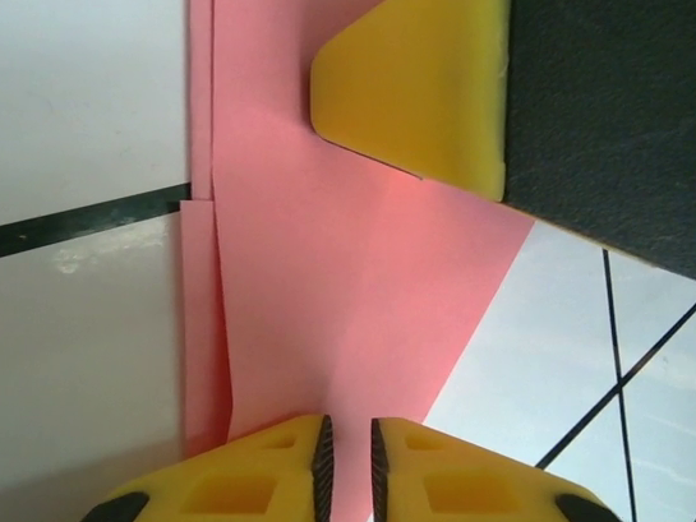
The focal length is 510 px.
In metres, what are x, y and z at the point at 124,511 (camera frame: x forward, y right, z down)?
(0.061, -0.027, 0.030)

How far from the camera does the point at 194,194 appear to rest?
0.08 meters

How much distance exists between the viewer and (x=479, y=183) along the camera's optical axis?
2.65 inches

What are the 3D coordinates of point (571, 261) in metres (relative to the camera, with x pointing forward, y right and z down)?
(0.155, 0.069, 0.000)

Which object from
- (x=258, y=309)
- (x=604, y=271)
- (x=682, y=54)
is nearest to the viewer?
(x=682, y=54)

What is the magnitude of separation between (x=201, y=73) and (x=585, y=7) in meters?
0.06

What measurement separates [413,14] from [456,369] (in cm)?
8.3

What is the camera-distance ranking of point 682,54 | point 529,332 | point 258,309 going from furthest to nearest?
point 529,332
point 258,309
point 682,54

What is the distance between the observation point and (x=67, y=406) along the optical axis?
70 mm

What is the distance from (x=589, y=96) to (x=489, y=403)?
0.09 meters

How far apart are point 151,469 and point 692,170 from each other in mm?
87

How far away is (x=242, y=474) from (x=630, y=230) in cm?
6.2

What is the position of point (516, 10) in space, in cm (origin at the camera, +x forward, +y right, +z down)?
(6.3, 2.1, -3.1)

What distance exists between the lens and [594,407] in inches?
6.65

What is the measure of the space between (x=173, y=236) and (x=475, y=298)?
0.08 meters

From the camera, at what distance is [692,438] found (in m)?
0.23

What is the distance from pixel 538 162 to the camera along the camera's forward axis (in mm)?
66

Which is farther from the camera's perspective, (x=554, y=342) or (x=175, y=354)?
(x=554, y=342)

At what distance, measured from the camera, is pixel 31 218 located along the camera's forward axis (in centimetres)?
6.7

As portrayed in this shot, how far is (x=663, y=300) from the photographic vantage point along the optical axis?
20.2cm

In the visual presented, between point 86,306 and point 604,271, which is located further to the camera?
point 604,271

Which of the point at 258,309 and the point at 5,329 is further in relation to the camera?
the point at 258,309

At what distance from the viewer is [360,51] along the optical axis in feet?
0.26
